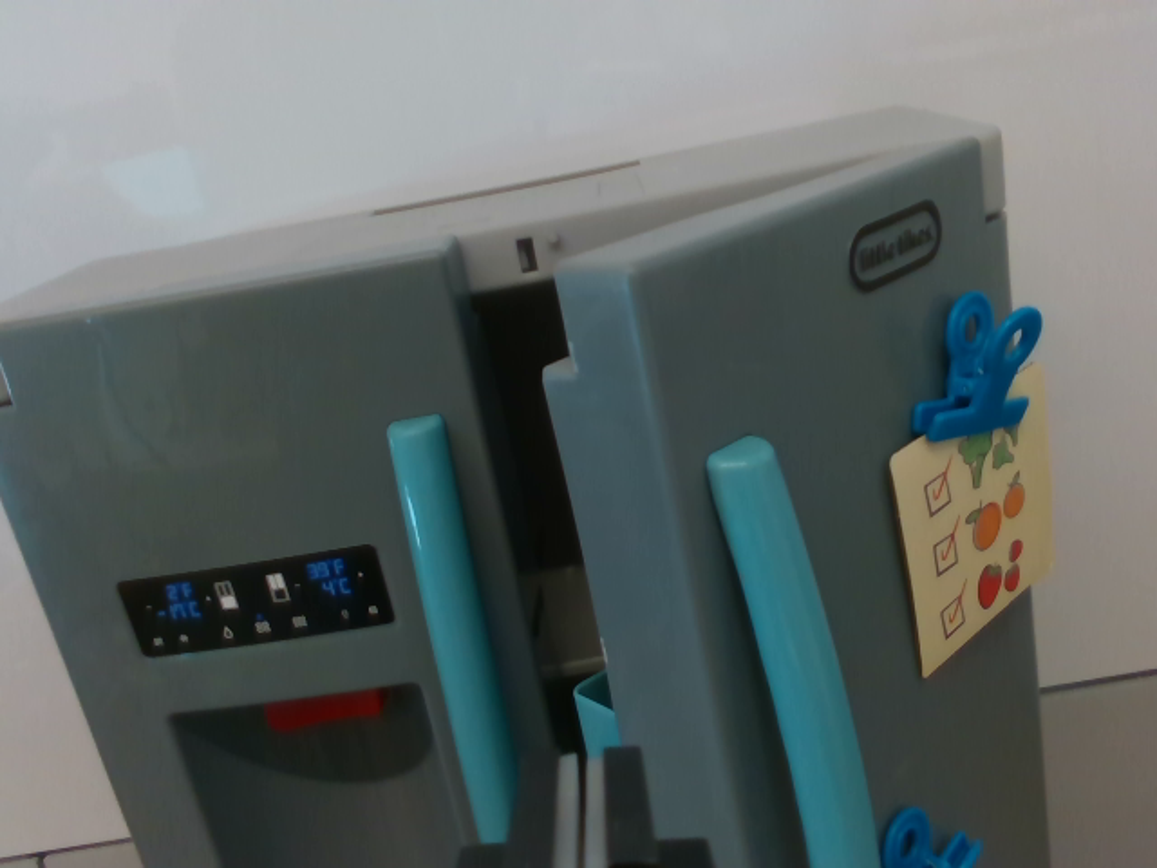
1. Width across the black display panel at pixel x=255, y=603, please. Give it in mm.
27mm
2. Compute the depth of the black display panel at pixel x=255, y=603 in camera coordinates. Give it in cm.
36.1cm
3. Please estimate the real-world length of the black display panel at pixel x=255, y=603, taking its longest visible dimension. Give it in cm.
8.4cm
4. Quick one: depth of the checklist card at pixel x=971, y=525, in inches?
13.5in
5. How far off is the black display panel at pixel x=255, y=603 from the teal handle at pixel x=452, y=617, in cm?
6.8cm
